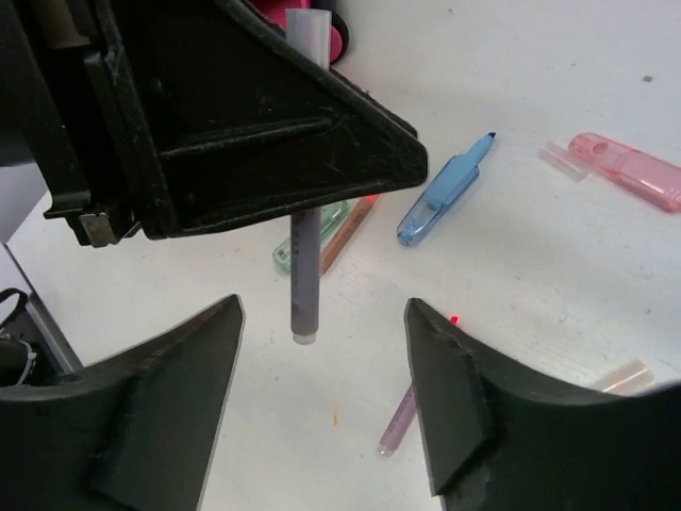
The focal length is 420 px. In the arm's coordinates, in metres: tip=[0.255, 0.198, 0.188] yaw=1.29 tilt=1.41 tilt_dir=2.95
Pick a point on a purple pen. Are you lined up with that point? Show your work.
Purple pen: pixel (405, 414)
Where the gripper would land, going straight down: (440, 394)
Error right in the image ~ -0.023 m
Error up in the image ~ -0.013 m
Image right, in the arm's axes = (cos(yaw), sin(yaw)) = (cos(1.29), sin(1.29)) = (0.277, 0.961)
Image up, in the arm's axes = (-sin(yaw), cos(yaw)) = (-0.961, 0.277)
Move = error right * image right + error up * image up = -0.023 * (0.277, 0.961) + (-0.013) * (-0.961, 0.277) = (0.006, -0.026) m
Target = tip + move = (0.255, 0.198) + (0.006, -0.026) = (0.261, 0.172) m
Length of the move = sqrt(0.006**2 + (-0.026)**2) = 0.027 m
Lined up (within 0.02 m)? 0.027 >= 0.02, so no
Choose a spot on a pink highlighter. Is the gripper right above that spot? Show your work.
Pink highlighter: pixel (651, 178)
Where the gripper would land, going straight down: (440, 394)
Error right in the image ~ 0.156 m
Error up in the image ~ 0.122 m
Image right, in the arm's axes = (cos(yaw), sin(yaw)) = (cos(1.29), sin(1.29)) = (0.277, 0.961)
Image up, in the arm's axes = (-sin(yaw), cos(yaw)) = (-0.961, 0.277)
Move = error right * image right + error up * image up = 0.156 * (0.277, 0.961) + 0.122 * (-0.961, 0.277) = (-0.074, 0.184) m
Target = tip + move = (0.255, 0.198) + (-0.074, 0.184) = (0.181, 0.382) m
Length of the move = sqrt((-0.074)**2 + 0.184**2) = 0.198 m
Lined up (within 0.02 m)? 0.198 >= 0.02, so no
